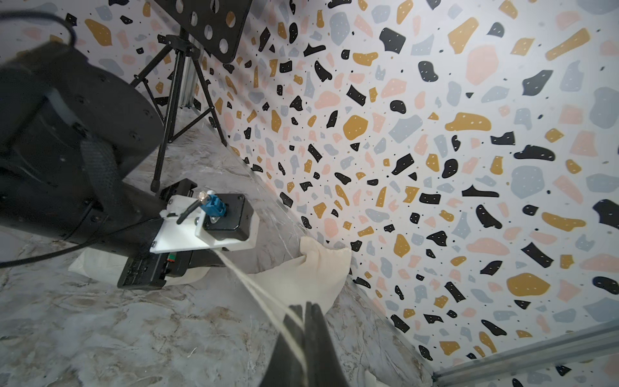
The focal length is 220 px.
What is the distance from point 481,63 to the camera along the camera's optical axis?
41.1cm

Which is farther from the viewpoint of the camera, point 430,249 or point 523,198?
point 430,249

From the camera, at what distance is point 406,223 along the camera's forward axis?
558 millimetres

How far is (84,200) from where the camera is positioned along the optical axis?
0.520ft

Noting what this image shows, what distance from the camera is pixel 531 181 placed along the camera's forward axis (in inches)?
16.45

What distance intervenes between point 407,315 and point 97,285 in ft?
2.35

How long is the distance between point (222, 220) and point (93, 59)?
0.71m

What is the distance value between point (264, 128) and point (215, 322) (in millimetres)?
512

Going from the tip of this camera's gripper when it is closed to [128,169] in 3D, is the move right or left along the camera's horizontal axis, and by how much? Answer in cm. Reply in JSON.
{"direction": "left", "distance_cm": 12.0}

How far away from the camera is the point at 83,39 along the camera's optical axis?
0.53 m

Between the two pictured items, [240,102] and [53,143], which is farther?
[240,102]

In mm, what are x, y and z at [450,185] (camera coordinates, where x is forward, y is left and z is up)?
(488, -328, 15)

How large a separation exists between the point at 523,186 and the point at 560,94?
0.16 metres

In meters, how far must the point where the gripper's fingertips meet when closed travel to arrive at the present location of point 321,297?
0.41

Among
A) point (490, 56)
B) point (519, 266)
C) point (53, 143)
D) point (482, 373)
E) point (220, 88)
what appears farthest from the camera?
point (220, 88)

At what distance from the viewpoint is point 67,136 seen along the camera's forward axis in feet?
0.40

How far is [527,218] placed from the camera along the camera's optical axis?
0.43 meters

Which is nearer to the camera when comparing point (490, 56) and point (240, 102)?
point (490, 56)

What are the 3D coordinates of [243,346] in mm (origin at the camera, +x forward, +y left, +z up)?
(414, 117, -275)

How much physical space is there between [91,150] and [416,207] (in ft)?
1.89

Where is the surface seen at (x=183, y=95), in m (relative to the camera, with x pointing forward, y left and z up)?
(0.785, 0.438, 0.327)

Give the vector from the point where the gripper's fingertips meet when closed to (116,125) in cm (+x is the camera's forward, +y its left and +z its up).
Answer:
(3.1, 11.0, 8.7)

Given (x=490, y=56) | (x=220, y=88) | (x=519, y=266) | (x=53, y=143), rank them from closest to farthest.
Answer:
1. (x=53, y=143)
2. (x=490, y=56)
3. (x=519, y=266)
4. (x=220, y=88)

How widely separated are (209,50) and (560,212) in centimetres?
72.8

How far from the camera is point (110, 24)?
549mm

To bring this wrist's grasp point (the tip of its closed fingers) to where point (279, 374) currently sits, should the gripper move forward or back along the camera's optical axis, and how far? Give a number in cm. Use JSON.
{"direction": "back", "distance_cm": 3.6}

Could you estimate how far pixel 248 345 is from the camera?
42.0 centimetres
